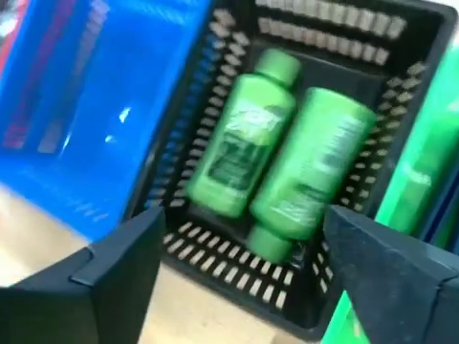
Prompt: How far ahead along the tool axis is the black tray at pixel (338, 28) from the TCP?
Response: 78 millimetres

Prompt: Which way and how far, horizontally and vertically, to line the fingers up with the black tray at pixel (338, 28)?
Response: right 48 millimetres; up 69 millimetres

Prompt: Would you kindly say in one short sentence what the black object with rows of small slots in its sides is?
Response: It is a black plastic basket.

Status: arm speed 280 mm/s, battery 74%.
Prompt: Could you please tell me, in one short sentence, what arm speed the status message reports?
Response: The reported arm speed is 280 mm/s.

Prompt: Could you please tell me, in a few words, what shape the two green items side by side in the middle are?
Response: Roughly cylindrical

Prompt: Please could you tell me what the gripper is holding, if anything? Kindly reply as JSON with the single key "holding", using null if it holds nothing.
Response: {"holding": null}

